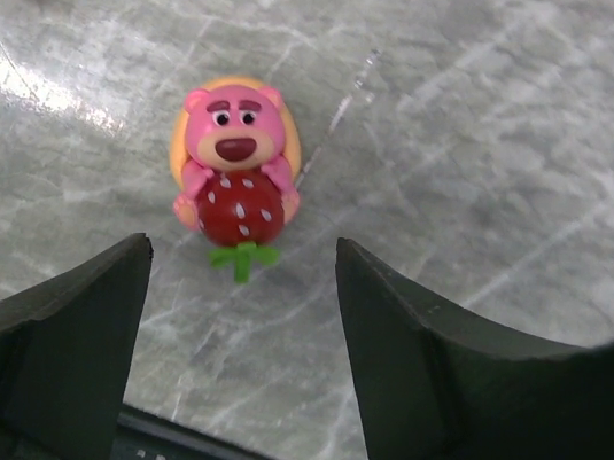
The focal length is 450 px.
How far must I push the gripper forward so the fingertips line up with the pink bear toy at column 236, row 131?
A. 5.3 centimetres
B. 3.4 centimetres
B
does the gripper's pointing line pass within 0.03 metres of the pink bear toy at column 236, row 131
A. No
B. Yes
B
